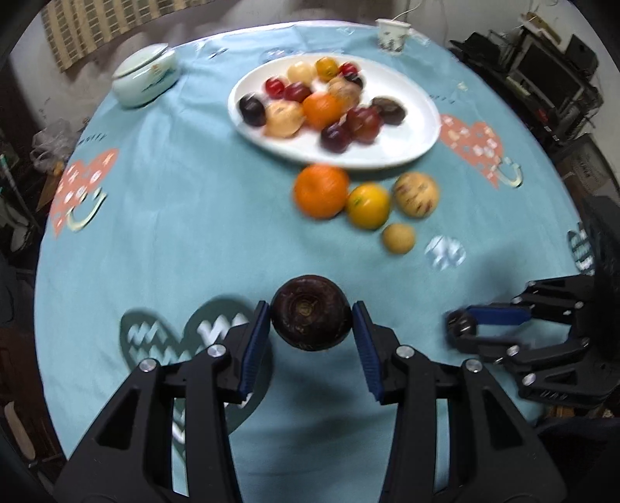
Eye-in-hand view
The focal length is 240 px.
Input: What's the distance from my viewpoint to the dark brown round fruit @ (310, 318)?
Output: Around 11.3 cm
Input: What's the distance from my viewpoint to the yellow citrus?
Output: Around 17.9 cm
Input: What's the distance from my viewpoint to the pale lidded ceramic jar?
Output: Around 23.9 cm
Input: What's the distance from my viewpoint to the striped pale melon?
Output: Around 19.0 cm
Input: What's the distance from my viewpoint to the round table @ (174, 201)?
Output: Around 20.6 cm
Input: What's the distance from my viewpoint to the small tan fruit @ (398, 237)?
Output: Around 18.3 cm
